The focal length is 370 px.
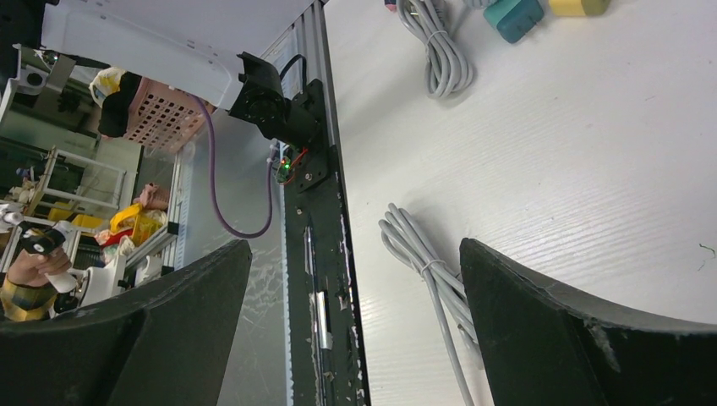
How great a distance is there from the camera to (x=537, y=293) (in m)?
0.09

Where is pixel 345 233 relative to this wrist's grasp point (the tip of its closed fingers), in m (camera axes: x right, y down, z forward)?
(-0.013, 0.021, 0.325)

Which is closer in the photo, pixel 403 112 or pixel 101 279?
pixel 403 112

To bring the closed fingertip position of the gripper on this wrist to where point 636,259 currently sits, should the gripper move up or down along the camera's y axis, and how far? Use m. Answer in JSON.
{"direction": "down", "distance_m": 0.023}

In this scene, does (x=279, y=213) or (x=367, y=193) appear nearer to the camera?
(x=367, y=193)

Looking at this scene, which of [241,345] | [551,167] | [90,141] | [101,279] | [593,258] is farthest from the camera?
[90,141]

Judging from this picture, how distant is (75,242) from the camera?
3204 mm

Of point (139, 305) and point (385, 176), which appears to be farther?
point (385, 176)

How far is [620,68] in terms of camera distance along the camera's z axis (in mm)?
308

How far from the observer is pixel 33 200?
384.5 centimetres

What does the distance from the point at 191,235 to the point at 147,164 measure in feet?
13.27

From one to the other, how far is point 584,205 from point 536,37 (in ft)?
0.60

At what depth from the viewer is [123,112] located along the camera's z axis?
0.82 meters

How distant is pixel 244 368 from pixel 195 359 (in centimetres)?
48.9

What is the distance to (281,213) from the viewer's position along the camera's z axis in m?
0.58

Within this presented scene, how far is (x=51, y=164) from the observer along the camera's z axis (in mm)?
4016

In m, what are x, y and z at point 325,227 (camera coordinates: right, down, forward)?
(-0.043, 0.031, 0.502)

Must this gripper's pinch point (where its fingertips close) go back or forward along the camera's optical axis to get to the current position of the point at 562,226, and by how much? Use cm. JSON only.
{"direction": "forward", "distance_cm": 15.4}

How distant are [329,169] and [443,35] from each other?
0.23 meters

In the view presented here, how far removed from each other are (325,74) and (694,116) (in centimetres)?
48.3

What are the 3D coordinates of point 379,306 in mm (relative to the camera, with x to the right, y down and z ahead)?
(25, 114, 406)

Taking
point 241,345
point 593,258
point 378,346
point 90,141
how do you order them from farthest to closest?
1. point 90,141
2. point 241,345
3. point 378,346
4. point 593,258

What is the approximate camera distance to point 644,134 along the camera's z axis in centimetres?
28.2

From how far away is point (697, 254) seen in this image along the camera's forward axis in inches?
9.57

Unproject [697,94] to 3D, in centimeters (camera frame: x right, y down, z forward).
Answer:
(25.1, -8.1, 26.8)

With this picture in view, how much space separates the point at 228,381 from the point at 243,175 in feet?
1.18

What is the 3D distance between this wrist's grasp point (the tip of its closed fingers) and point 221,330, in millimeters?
58
